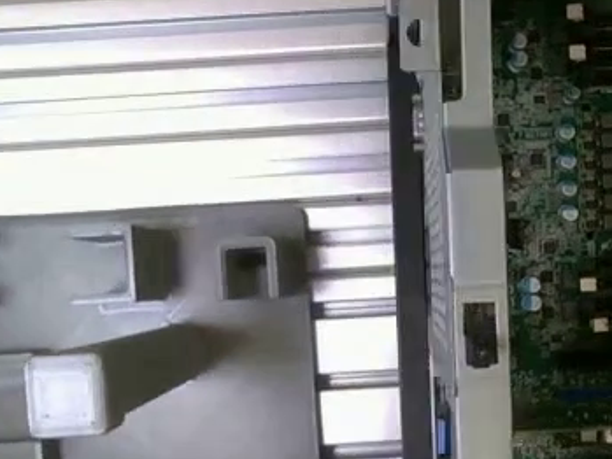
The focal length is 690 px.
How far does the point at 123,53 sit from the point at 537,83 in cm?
22.4

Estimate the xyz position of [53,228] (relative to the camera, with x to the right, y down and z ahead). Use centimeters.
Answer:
(-13.5, 0.1, 39.3)

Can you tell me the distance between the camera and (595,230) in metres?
0.34

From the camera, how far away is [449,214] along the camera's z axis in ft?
0.68

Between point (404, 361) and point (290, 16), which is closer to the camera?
point (404, 361)

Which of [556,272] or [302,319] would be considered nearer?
[556,272]

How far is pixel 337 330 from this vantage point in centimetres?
37.8

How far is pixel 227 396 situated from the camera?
37.5 cm

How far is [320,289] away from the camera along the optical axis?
38.0cm

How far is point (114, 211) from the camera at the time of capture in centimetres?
39.2

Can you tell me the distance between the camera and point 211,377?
0.38 m

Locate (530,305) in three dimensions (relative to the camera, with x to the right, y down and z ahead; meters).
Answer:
(0.115, 0.039, 0.340)

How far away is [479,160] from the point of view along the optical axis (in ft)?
0.68

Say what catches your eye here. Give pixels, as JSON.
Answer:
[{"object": "grey fixture plate", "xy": [185, 391]}, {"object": "case wall", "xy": [441, 183]}]

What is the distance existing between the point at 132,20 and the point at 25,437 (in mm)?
234

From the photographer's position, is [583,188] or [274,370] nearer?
[583,188]

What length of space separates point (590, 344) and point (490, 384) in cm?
16.7

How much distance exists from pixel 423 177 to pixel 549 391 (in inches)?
5.11
